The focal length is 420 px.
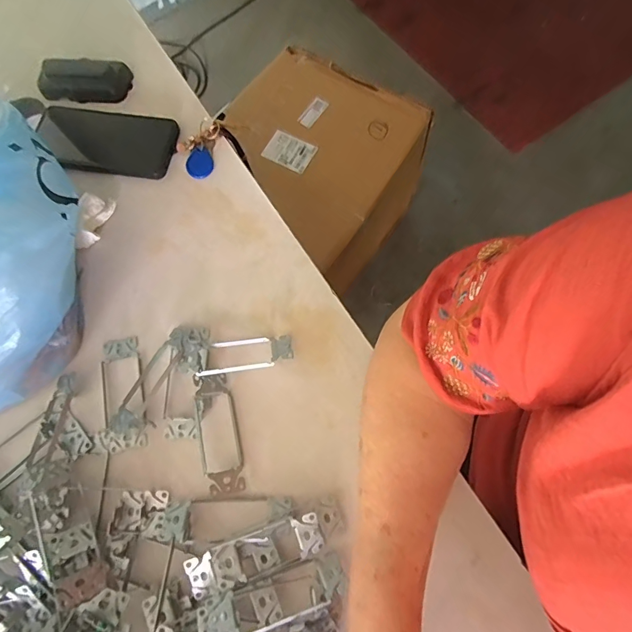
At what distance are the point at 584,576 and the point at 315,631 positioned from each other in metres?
0.201

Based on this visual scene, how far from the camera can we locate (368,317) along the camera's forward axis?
1196mm

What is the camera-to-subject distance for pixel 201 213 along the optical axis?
0.453 meters

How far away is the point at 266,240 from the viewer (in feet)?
1.453

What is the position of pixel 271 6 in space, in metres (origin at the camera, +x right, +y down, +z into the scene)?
(-0.153, -1.071, 1.438)

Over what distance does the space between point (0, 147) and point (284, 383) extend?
0.305m

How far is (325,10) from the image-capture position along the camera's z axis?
1459mm

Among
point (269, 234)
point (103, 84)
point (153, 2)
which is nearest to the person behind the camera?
point (269, 234)

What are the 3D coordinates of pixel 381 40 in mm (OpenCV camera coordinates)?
(230, -965, 1459)

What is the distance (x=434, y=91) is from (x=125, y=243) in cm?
129.9

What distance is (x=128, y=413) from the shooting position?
37.0 cm

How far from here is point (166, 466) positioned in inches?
14.73

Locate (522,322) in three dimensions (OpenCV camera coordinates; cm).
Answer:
(11.1, 0.3, 22.4)

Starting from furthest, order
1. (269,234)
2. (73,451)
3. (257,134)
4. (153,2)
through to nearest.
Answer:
(153,2), (257,134), (269,234), (73,451)

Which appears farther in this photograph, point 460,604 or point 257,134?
point 257,134

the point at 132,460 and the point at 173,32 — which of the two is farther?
the point at 173,32

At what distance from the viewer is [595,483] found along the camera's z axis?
204mm

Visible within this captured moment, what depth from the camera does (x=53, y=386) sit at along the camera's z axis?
1.303 ft

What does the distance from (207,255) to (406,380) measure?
24.7cm

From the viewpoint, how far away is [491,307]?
0.244 metres

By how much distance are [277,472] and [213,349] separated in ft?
0.426

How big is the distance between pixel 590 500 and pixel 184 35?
75.41 inches

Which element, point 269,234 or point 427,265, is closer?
point 269,234
